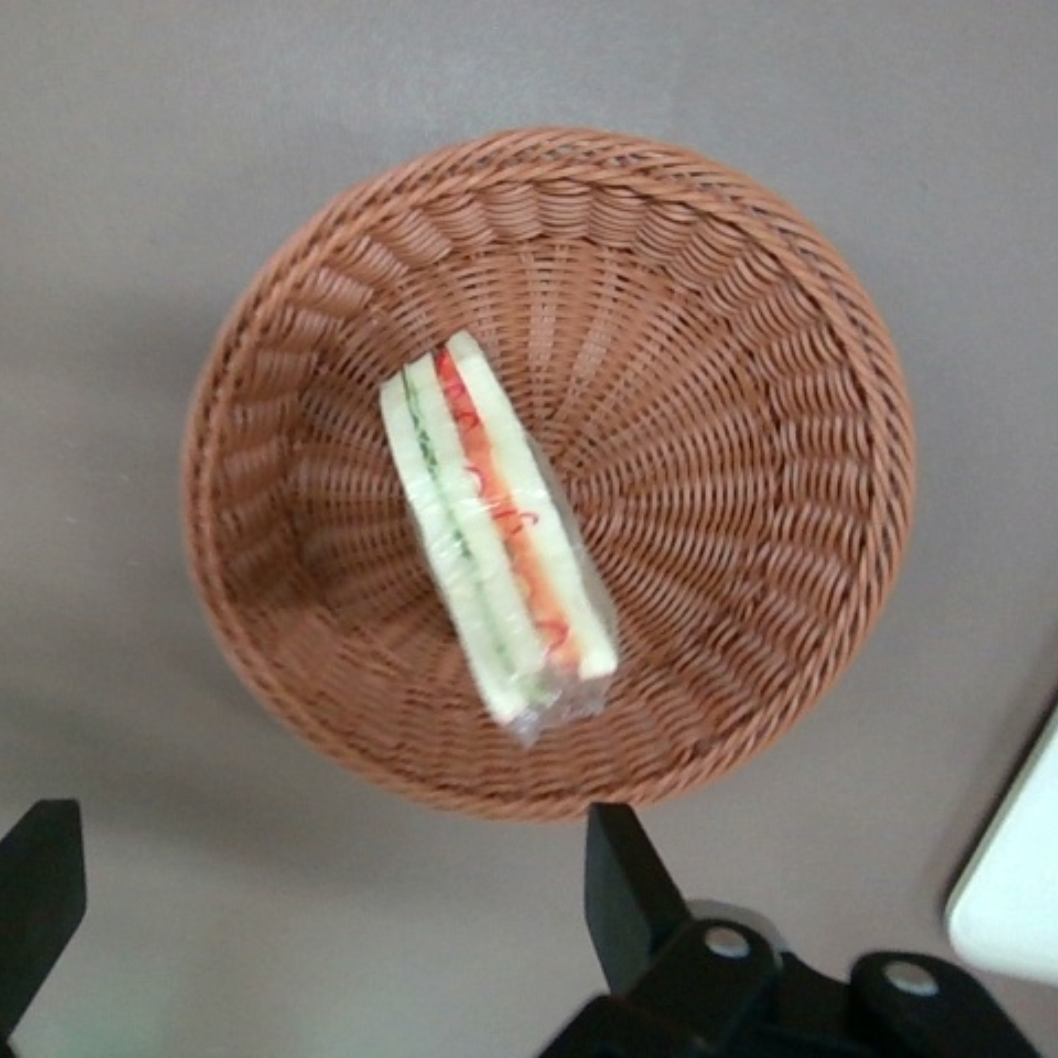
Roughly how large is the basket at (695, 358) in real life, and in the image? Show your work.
True span: about 28.8 cm
Opposite edges: (186, 453), (912, 495)
Span in pixels = sqrt((912 - 186)^2 + (495 - 453)^2) = 727 px
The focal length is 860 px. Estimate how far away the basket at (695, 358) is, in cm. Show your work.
Depth = focal length * true span / span in pixels = 860 * 28.8 / 727 = 34.1 cm
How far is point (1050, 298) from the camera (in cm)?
36.0
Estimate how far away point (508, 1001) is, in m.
0.512
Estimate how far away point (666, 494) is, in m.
0.384
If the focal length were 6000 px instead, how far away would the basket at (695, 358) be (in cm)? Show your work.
Depth = focal length * true span / span in pixels = 6000 * 28.8 / 727 = 237.7 cm
